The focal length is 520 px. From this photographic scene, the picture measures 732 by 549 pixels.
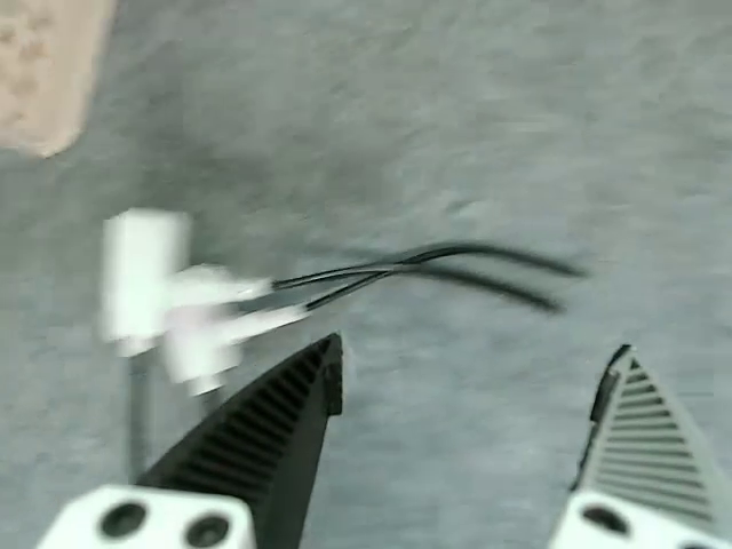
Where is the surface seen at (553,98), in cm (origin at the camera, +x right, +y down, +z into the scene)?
(7.9, -7.4, 21.7)

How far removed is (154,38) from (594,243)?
23.4cm

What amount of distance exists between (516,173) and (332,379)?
0.457ft

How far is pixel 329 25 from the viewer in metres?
0.24

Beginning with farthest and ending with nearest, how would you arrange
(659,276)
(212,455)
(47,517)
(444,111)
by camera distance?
(47,517) > (444,111) > (659,276) > (212,455)

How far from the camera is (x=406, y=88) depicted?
23.2 cm

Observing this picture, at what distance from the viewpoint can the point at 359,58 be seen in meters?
0.24

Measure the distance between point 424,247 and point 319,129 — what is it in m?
0.07

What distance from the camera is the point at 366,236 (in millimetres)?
236

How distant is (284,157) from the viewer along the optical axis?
0.25 metres

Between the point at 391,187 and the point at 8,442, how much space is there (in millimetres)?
253

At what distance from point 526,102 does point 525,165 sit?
2.7cm

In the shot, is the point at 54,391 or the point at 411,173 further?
the point at 54,391

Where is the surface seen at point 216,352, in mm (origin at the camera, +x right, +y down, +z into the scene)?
(-66, 35, 231)

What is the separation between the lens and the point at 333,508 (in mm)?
239

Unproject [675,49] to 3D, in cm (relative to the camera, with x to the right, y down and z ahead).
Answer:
(12.4, -9.0, 20.6)

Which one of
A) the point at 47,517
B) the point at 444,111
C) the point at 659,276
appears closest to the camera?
the point at 659,276

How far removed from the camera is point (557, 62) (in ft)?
0.71

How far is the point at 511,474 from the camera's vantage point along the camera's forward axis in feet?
0.72

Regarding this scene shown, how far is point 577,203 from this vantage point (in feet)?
0.70

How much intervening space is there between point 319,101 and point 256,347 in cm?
12.0

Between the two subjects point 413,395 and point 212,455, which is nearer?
point 212,455

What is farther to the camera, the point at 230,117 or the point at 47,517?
the point at 47,517
